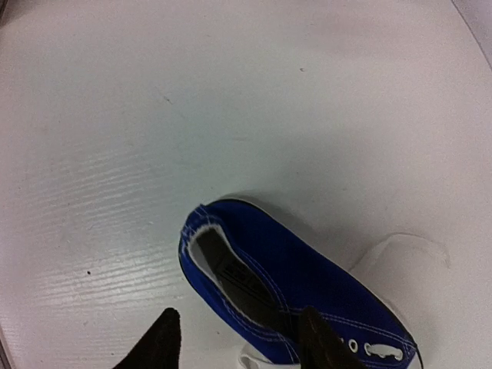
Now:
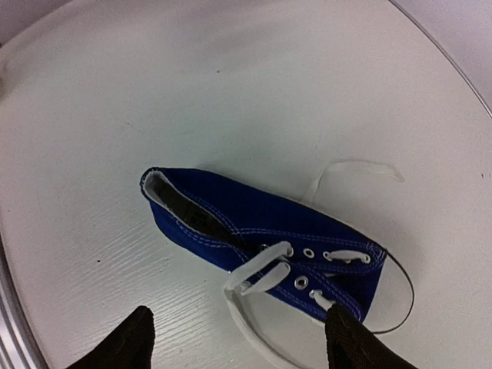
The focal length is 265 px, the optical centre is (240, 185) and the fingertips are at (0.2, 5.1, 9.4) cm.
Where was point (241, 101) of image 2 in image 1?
[321, 119]
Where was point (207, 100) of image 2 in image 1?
[280, 102]
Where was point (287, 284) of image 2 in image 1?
out of view
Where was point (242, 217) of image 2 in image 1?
[297, 292]
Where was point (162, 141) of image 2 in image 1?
[208, 140]
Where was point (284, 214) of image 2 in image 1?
[341, 294]
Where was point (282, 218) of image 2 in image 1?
[337, 299]
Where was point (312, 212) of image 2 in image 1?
[367, 294]
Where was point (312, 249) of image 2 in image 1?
[356, 340]
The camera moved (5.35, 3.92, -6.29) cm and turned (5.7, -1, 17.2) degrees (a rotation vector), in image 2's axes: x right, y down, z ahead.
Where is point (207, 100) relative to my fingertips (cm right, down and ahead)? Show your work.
Same point in image 1: (280, 102)
Lens distortion: small
With the camera's turn undone = (280, 102) rotated by (-5.7, 1, -17.2) degrees = (262, 121)
Disparity in x = 262 − 207 = 55 px
Pixels from centre = 262 − 240 = 22 px
Depth = (focal length × move right − pixels from centre × move ahead) / disparity = (265 × 5.35 − 22 × (-6.29)) / 55 = (1417.75 − (-138.38)) / 55 = 1556.13 / 55 = 28.3 cm
Right of the camera ≈ -3.6 cm
Down from the camera ≈ -9.5 cm
From the fingertips = (right, down, depth) − fingertips = (-3.6, -9.5, 28.3) − (0.2, 5.1, 9.4) = (-3.8, -14.6, 18.9) cm
If I closed now, would that point be between the fingertips? no
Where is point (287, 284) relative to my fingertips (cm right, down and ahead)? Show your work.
Same point in image 1: out of view, so can't triangulate
Depth ≈ 18.0 cm
Right of the camera ≈ 3.4 cm
Down from the camera ≈ 7.1 cm
From the fingertips = (right, down, depth) − fingertips = (3.4, 7.1, 18.0) − (0.2, 5.1, 9.4) = (3.2, 2.0, 8.6) cm
If I closed now, would that point be between the fingertips? no
